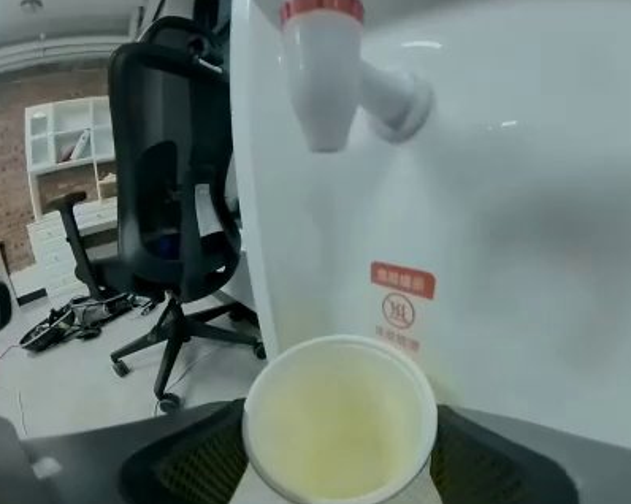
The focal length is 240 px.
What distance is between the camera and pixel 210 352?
0.877 meters

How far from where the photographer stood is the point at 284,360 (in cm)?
9.2

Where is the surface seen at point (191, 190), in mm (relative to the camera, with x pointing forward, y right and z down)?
(640, -346, -176)

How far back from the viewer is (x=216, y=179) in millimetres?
743

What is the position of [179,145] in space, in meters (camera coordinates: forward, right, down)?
(0.620, -0.378, -0.307)

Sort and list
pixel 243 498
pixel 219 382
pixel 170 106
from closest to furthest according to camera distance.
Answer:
1. pixel 243 498
2. pixel 170 106
3. pixel 219 382

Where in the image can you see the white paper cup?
[340,431]

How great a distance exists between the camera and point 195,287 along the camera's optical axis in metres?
0.634

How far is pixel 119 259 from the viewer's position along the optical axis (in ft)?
1.835

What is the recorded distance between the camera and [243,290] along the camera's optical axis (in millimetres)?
1030

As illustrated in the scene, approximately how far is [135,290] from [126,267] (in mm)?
70

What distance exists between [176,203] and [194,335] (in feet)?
1.668

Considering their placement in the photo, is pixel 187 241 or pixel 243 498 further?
pixel 187 241

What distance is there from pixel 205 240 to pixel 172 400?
0.530m

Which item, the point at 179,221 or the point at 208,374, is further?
the point at 208,374

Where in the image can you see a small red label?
(403, 300)

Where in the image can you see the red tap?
(319, 65)

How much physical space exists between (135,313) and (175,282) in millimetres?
981

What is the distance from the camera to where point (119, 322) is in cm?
114.4

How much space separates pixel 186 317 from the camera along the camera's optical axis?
2.830ft
